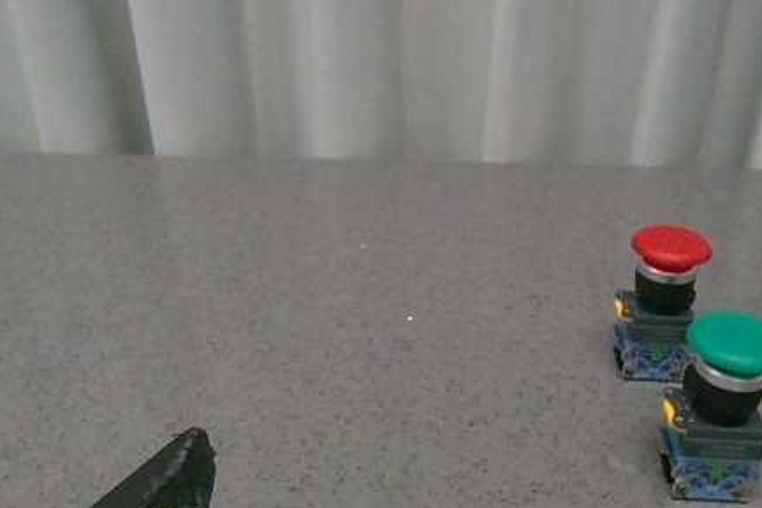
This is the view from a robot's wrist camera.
<question>What about the red button at [667, 246], within 40 cm of the jaw tips? Write 1 for yes and 0 for no.</question>
<answer>1</answer>
<question>Left or right of the gripper: the green button at [738, 343]?</question>
<answer>right</answer>
<question>Determine if the end effector, advanced 6 cm along its pointing direction, would still be short of the green button at [738, 343]. Write 1 for yes and 0 for no.</question>
<answer>1</answer>
